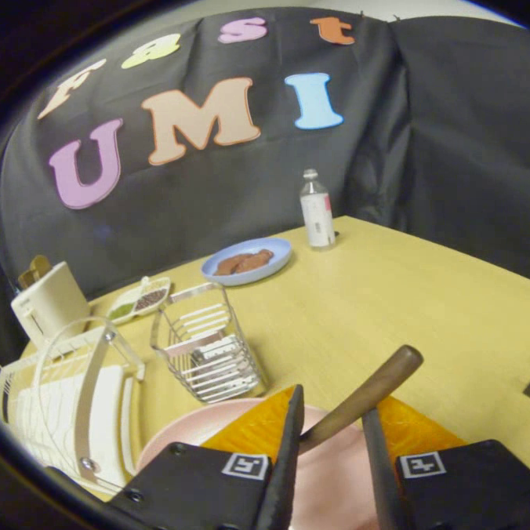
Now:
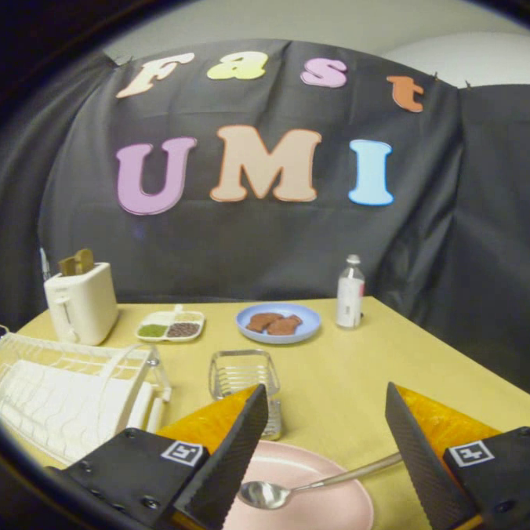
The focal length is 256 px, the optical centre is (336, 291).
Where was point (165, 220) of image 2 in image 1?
[111, 202]
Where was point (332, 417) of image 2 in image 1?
[324, 348]
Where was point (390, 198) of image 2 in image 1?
[339, 119]
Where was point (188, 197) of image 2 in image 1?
[128, 172]
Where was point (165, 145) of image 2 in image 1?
[93, 134]
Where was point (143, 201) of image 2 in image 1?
[85, 193]
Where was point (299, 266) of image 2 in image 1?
[260, 205]
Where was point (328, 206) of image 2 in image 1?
[275, 139]
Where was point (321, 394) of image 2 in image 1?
[306, 325]
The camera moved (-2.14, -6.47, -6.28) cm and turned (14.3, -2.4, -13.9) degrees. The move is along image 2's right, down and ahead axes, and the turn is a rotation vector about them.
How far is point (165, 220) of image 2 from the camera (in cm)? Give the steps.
Same point in image 1: (111, 202)
Lens distortion: too large to triangulate
Estimated depth ≈ 68.2 cm
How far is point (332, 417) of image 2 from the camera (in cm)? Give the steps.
Same point in image 1: (324, 348)
Lens distortion: too large to triangulate
Estimated depth ≈ 31.5 cm
